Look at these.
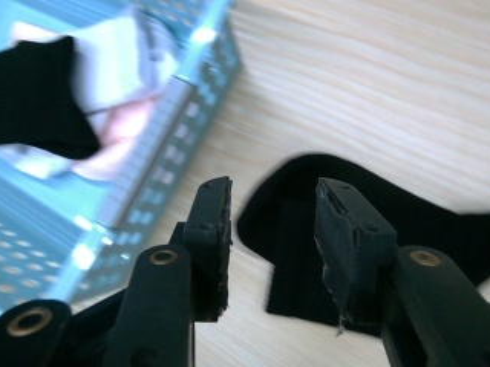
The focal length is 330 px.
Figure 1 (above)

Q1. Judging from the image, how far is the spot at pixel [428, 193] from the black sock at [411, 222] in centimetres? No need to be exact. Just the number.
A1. 2

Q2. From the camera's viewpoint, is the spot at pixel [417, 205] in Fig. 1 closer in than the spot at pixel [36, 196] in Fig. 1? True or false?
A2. True.

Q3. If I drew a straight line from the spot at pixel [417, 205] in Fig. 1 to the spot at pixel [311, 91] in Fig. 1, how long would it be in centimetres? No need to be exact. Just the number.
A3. 10

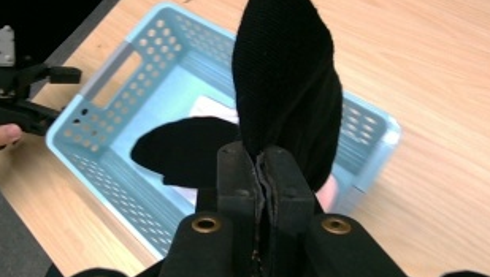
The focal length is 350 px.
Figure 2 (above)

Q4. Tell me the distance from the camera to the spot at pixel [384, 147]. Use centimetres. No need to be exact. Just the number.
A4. 27

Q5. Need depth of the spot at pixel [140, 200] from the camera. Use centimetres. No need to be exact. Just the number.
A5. 39

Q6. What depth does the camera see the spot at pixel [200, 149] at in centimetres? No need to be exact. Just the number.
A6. 37

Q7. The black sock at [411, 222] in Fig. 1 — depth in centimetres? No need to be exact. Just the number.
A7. 20

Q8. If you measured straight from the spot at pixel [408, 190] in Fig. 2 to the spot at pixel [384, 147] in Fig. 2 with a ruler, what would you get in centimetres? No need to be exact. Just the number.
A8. 9

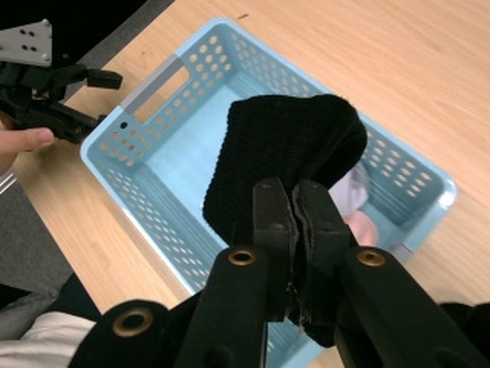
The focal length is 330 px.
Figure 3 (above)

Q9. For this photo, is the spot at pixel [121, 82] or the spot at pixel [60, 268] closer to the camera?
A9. spot at pixel [121, 82]

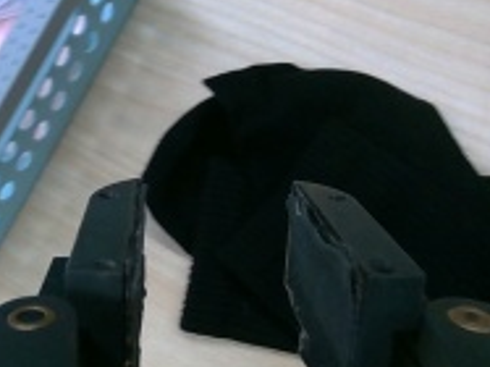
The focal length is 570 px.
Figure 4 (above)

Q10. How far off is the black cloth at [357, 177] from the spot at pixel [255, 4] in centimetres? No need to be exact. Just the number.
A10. 10

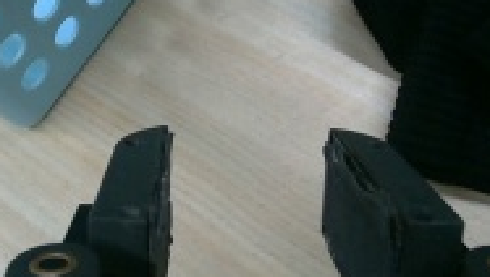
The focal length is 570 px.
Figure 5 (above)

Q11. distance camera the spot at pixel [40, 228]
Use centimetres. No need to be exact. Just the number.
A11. 17

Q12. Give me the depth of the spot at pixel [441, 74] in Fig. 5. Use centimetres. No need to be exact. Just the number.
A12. 15

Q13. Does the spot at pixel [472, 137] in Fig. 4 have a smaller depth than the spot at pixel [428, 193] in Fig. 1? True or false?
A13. False.

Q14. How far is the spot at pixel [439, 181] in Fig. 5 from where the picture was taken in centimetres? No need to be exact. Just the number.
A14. 15

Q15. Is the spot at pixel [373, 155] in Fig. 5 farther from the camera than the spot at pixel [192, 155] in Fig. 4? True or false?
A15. False.

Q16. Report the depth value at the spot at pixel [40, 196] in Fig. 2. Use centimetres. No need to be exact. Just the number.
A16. 43

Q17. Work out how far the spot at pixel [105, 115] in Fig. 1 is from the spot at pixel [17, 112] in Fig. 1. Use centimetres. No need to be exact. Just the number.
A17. 6

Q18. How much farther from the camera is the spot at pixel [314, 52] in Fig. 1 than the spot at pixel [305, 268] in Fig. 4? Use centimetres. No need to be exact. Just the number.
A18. 14

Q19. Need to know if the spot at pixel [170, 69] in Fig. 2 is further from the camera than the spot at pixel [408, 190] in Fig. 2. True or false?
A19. True.

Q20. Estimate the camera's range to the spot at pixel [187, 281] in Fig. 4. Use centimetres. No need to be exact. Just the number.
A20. 24

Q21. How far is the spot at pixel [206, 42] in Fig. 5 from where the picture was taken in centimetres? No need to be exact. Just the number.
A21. 18

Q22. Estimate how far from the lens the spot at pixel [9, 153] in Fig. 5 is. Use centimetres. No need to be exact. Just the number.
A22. 17

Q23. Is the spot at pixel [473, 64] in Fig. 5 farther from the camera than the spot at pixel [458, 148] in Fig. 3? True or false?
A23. False.

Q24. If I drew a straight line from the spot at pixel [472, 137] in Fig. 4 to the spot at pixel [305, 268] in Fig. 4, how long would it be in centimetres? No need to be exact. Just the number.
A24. 18

